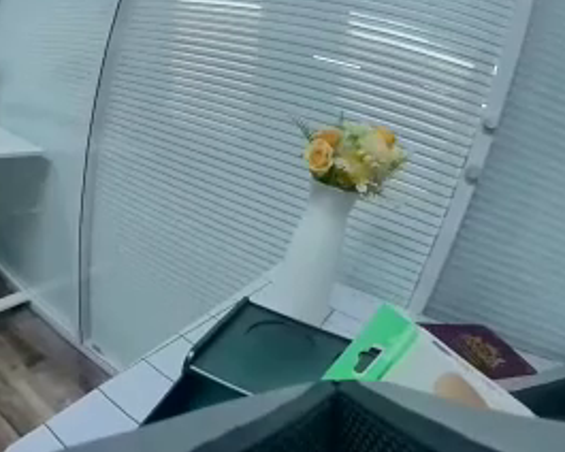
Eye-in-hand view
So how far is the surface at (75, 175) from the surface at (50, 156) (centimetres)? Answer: about 19.2 cm
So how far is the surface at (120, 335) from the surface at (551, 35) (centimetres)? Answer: about 156.3 cm
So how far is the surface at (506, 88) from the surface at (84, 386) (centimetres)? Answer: about 165.8 cm
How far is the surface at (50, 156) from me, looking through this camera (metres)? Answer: about 1.111 m
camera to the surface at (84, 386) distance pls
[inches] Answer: about 44.5 in
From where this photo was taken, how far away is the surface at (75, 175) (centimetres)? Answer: about 105.5 cm
